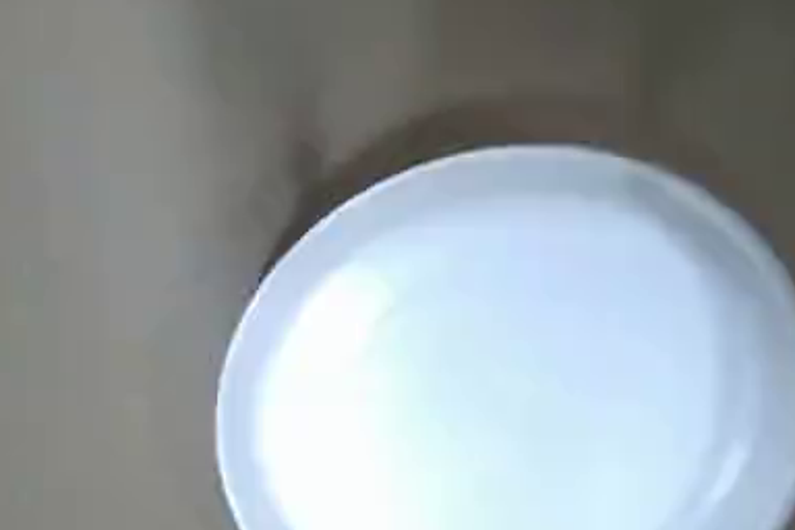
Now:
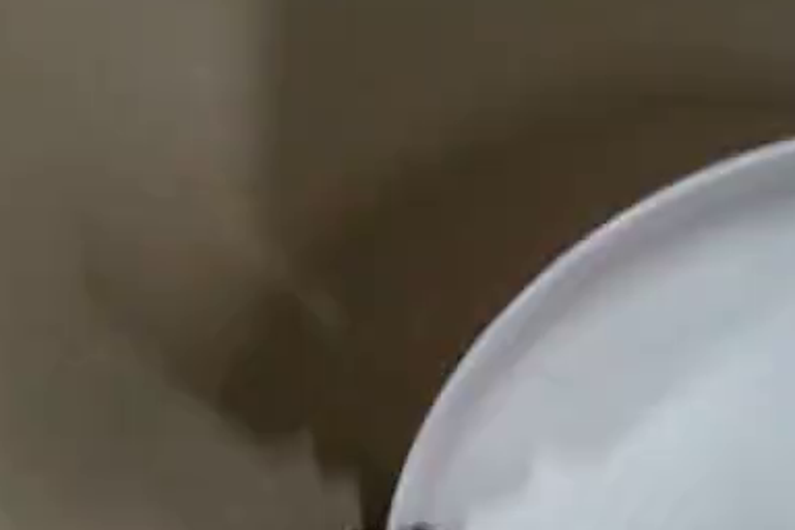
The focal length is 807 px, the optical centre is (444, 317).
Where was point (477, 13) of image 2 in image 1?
[279, 84]
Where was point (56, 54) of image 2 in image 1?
[51, 121]
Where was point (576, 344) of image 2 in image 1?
[358, 271]
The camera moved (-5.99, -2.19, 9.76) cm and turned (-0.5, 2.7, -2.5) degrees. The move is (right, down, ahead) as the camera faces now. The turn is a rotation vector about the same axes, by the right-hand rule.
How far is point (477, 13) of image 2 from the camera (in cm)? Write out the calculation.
Match in image 1: (279, 84)
Lens distortion: small
With the camera's turn undone = (279, 84) rotated by (0.5, -2.7, 2.5) degrees = (249, 66)
Shift in x = 249 − 477 = -228 px
Pixels from centre = 249 − 444 = -195 px
Depth = (focal length × move right − pixels from centre × move ahead) ÷ shift = (807 × (-5.99) − (-195) × 9.76) ÷ (-228) = (-4833.93 − (-1903.2)) ÷ (-228) = -2930.73 ÷ (-228) = 12.9 cm
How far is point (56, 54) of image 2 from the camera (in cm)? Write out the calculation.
Match in image 1: (51, 121)
Lens distortion: small
With the camera's turn undone = (51, 121) rotated by (0.5, -2.7, 2.5) degrees = (11, 90)
Shift in x = 11 − 56 = -45 px
Pixels from centre = 11 − 444 = -433 px
Depth = (focal length × move right − pixels from centre × move ahead) ÷ shift = (807 × (-5.99) − (-433) × 9.76) ÷ (-45) = (-4833.93 − (-4226.08)) ÷ (-45) = -607.85 ÷ (-45) = 13.5 cm
